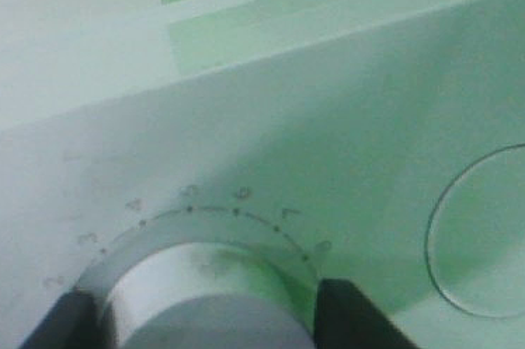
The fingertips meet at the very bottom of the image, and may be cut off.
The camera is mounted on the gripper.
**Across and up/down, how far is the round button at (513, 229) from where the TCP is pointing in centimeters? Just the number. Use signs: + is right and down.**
[5.9, -1.4]

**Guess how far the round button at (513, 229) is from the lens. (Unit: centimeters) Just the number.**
13.0

